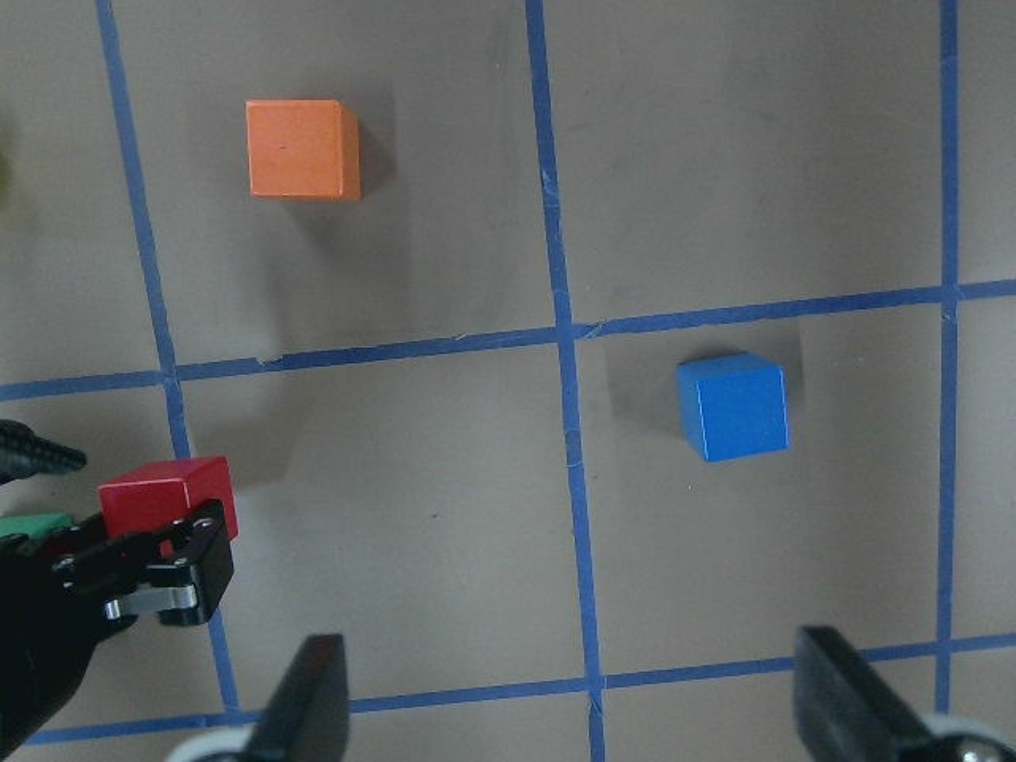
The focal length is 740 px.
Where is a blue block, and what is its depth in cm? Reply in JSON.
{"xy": [732, 396], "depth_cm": 41.1}
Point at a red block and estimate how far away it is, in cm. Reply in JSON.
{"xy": [161, 492], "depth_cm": 36.1}
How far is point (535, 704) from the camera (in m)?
0.501
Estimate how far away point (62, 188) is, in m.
0.435
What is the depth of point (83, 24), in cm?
41.8
